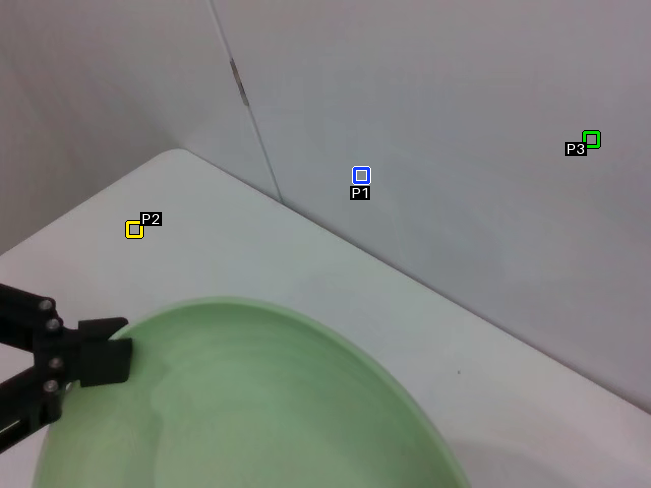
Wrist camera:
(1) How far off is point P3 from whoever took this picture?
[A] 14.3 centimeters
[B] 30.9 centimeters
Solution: B
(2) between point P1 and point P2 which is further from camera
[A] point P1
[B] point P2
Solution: B
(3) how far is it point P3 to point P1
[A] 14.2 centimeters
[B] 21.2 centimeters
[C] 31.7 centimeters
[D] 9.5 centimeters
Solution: B
